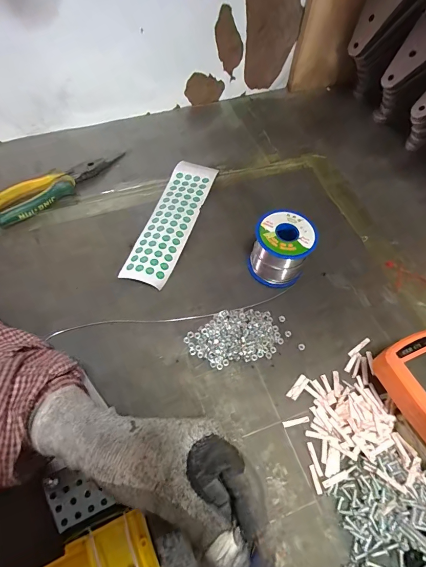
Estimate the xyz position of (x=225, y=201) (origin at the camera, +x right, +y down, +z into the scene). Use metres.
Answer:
(0.016, -0.113, 0.454)

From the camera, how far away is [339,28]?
20.92 inches

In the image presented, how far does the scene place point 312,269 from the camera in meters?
0.405

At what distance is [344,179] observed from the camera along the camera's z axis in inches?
19.62

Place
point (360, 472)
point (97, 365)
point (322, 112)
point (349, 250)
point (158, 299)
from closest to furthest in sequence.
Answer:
point (360, 472), point (97, 365), point (158, 299), point (349, 250), point (322, 112)

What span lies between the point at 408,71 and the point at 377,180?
6.66 inches

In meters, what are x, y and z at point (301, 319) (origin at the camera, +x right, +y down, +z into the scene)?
(0.099, 0.041, 0.372)

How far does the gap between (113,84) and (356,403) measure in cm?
60.7

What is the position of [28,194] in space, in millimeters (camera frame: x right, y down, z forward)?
(-245, -119, 427)

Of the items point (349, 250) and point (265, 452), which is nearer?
point (265, 452)

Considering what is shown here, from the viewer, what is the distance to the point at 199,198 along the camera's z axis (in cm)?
44.7

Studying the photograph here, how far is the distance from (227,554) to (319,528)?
124 millimetres

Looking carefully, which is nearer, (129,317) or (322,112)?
(129,317)

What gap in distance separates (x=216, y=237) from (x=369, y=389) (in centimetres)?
24.3

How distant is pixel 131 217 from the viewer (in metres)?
0.432

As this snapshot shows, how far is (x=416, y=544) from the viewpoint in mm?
267

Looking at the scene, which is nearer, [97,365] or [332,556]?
[332,556]

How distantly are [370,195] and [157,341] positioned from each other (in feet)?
1.231

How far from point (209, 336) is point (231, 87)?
0.462 m

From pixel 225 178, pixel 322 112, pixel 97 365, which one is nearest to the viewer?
pixel 97 365

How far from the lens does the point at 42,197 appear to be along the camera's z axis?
1.375 ft

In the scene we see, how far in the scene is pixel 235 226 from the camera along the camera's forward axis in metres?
0.437

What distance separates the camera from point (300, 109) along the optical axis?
0.593 m
